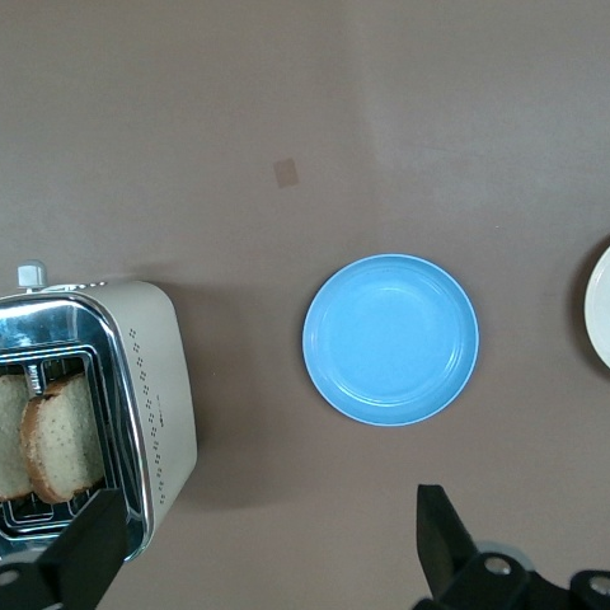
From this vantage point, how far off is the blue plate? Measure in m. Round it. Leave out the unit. 0.57
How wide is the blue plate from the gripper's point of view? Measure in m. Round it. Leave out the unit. 0.20
